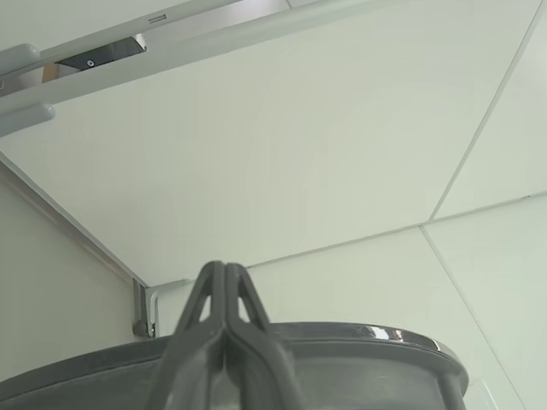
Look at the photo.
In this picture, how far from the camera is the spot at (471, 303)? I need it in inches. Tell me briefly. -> The estimated depth of the spot at (471, 303) from the camera is 43 in.
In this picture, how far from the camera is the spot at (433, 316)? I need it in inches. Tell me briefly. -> The estimated depth of the spot at (433, 316) from the camera is 43 in.
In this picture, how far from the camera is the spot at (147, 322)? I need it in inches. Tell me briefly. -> The estimated depth of the spot at (147, 322) from the camera is 44 in.
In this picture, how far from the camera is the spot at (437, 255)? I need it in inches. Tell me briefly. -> The estimated depth of the spot at (437, 255) from the camera is 47 in.
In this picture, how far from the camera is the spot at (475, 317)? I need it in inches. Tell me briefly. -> The estimated depth of the spot at (475, 317) from the camera is 42 in.
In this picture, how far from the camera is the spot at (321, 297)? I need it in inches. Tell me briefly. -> The estimated depth of the spot at (321, 297) from the camera is 45 in.
